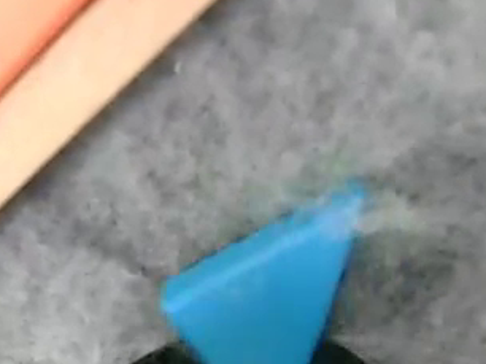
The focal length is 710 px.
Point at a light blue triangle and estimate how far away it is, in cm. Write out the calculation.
Position in the image: (267, 299)
Edge pixels: (178, 274), (325, 321)
Span in the image = √((325 − 178)² + (321 − 274)²) = 154 px
Actual span ≈ 2.4 cm
Depth = focal length × actual span / span in the image = 710 × 2.4 / 154 = 11.1 cm
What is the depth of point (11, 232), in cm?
11.2
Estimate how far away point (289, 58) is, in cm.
9.9
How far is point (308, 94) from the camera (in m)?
0.101
